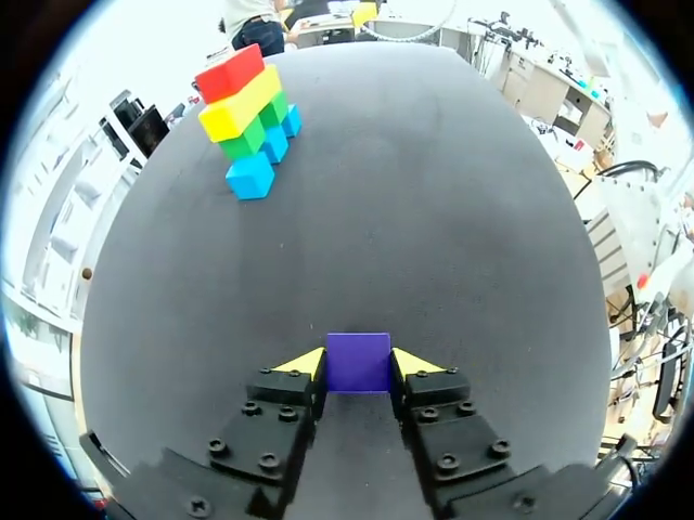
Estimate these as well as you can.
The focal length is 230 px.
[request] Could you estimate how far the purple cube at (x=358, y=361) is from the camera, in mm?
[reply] 102
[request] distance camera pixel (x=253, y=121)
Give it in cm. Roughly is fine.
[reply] 15
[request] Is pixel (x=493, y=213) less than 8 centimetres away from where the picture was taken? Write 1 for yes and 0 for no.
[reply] 0
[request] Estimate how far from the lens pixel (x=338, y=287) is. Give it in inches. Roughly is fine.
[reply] 6
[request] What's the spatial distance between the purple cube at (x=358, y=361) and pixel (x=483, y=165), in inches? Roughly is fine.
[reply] 8
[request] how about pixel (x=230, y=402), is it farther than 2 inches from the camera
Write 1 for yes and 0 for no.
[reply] 1
